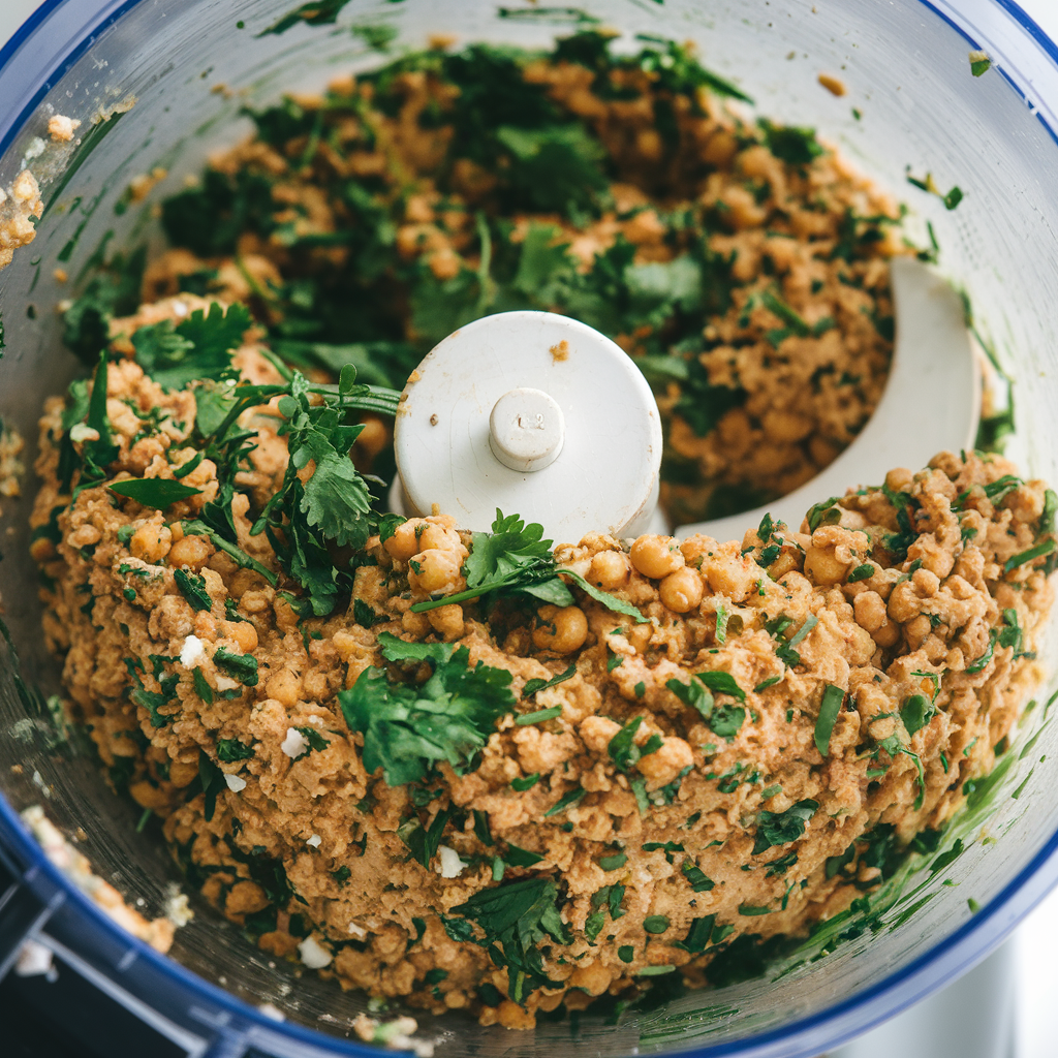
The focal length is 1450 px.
The cilantro sprig at (520, 571) sits 23.2 cm from the camera.
